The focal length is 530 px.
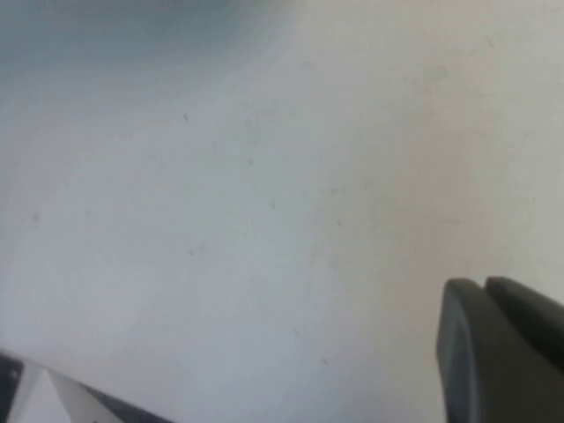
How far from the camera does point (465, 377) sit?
0.099 metres

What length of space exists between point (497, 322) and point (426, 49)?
285 millimetres

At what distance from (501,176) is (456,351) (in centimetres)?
21.9

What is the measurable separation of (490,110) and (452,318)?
9.29 inches

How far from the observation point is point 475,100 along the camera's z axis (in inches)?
12.53

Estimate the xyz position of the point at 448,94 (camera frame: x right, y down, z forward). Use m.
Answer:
(0.105, -0.075, 0.326)

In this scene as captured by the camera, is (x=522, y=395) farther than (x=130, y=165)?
No

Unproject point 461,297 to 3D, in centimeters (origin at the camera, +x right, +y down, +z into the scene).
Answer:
(3.6, 1.6, 10.4)

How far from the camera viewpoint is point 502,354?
0.082 m

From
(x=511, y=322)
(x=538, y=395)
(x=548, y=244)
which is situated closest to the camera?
(x=538, y=395)

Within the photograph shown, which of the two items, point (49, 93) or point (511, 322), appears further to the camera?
point (49, 93)

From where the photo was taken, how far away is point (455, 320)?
0.107 m

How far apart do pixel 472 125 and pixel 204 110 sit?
0.630ft

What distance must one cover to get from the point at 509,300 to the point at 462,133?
0.233 m

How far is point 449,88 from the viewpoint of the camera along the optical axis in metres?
0.327

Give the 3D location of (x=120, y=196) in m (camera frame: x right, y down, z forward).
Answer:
(-0.121, -0.017, 0.418)

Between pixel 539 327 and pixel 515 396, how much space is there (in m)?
0.027

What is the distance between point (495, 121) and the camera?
30.9cm

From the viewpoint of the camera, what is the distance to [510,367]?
0.078 metres

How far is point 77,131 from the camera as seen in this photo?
18.14 inches

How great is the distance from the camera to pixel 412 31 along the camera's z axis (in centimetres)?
34.9

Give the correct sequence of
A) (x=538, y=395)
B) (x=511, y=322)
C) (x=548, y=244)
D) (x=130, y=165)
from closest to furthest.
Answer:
(x=538, y=395), (x=511, y=322), (x=548, y=244), (x=130, y=165)

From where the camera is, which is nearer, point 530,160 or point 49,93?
point 530,160
